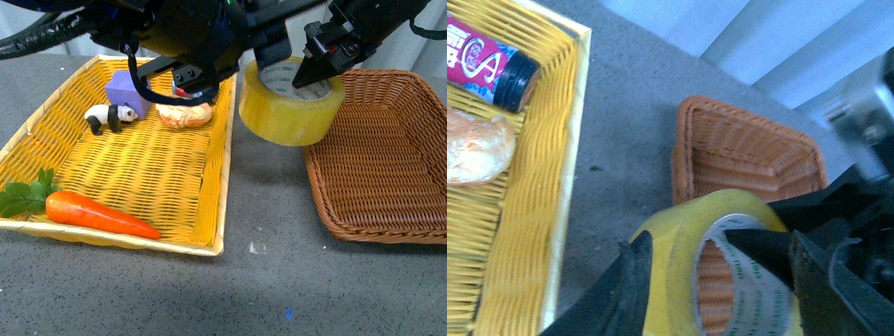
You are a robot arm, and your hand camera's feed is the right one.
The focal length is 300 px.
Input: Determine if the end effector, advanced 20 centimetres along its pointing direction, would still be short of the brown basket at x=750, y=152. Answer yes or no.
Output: Yes
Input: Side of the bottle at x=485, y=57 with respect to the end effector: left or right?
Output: It's left for the bottle at x=485, y=57.
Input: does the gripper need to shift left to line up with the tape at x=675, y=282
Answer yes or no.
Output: Yes
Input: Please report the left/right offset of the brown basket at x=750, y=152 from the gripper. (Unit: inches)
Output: Close to 2.9 inches right.
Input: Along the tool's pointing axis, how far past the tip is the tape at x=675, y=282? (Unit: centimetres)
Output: 1.3 centimetres from the fingertips.
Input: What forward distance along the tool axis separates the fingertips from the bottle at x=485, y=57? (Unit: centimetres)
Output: It's 15.7 centimetres.
